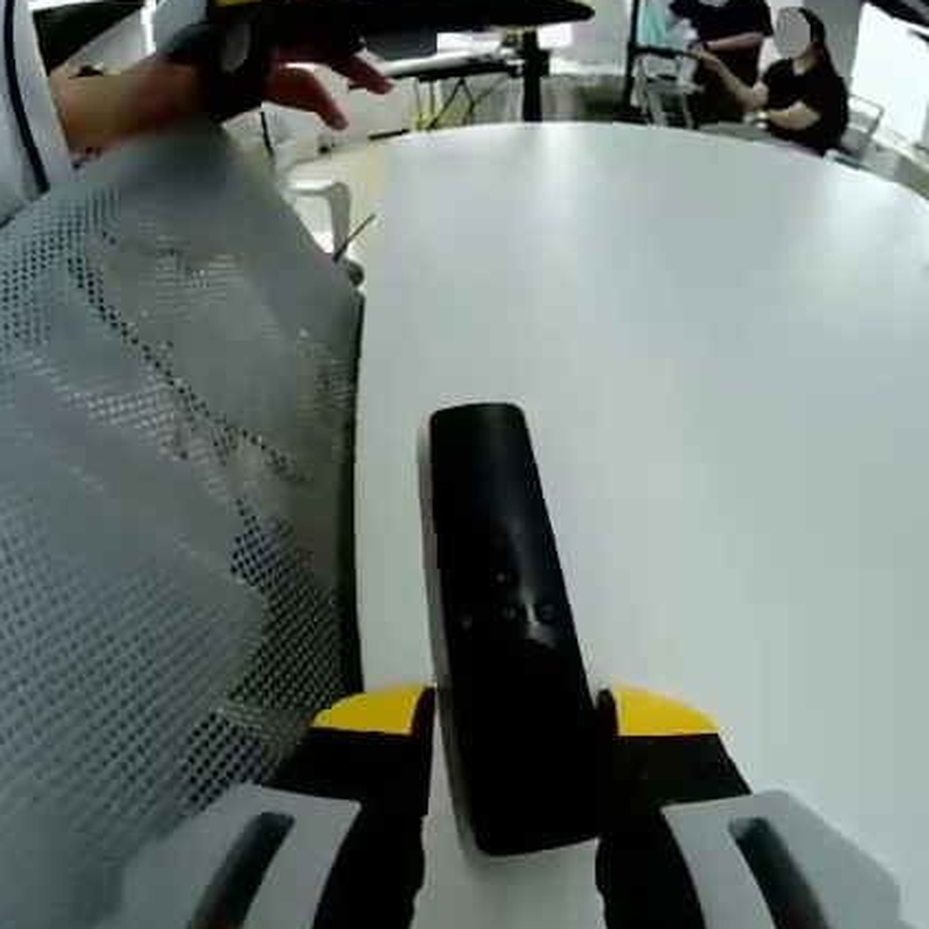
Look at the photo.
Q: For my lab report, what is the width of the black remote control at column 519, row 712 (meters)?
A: 0.035 m
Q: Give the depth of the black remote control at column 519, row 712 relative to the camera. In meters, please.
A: 0.105 m
